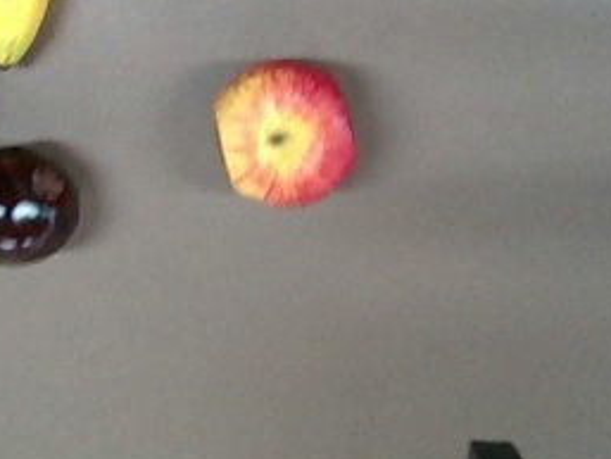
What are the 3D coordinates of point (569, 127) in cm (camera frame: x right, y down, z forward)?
(13.5, -5.3, 47.7)

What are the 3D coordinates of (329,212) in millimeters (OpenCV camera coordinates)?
(12, -9, 491)

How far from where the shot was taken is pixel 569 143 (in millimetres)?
480

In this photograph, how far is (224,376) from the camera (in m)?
0.517

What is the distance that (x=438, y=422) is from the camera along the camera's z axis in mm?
523

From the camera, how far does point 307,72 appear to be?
421 millimetres

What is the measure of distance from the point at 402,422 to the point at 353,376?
0.038 m

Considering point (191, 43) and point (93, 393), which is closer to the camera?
point (191, 43)

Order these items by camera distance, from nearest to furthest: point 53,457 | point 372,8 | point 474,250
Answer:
point 372,8 < point 474,250 < point 53,457

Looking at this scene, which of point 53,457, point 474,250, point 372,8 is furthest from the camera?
point 53,457

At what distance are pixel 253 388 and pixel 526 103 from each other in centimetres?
21.3

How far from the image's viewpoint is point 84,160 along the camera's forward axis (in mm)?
484

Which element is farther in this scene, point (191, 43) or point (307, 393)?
point (307, 393)

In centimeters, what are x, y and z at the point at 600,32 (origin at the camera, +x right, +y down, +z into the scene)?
(14.8, -10.0, 46.4)

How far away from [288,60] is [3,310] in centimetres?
21.0

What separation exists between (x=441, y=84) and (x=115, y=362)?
0.765ft

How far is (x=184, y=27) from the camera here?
46.4 centimetres

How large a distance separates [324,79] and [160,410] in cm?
21.7

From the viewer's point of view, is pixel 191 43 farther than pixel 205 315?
No

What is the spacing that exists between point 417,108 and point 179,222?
0.139 metres

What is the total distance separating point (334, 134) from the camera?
418 mm

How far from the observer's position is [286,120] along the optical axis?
415mm

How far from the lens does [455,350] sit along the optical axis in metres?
0.511
